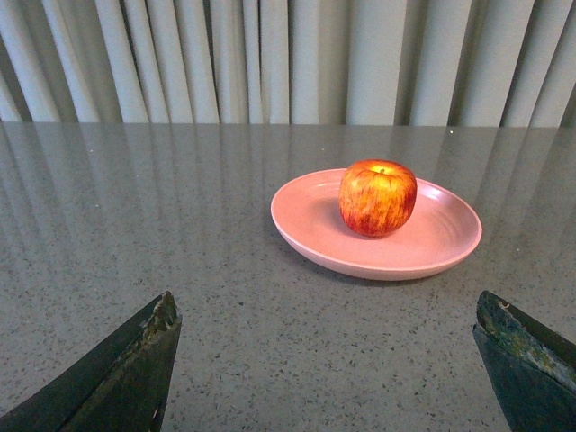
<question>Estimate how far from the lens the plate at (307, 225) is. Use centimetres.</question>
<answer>~35.5 cm</answer>
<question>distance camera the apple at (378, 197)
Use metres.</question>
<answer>~0.301 m</answer>
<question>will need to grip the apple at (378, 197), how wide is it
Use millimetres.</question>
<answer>~65 mm</answer>
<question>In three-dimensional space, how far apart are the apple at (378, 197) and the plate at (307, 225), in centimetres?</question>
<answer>~8.2 cm</answer>
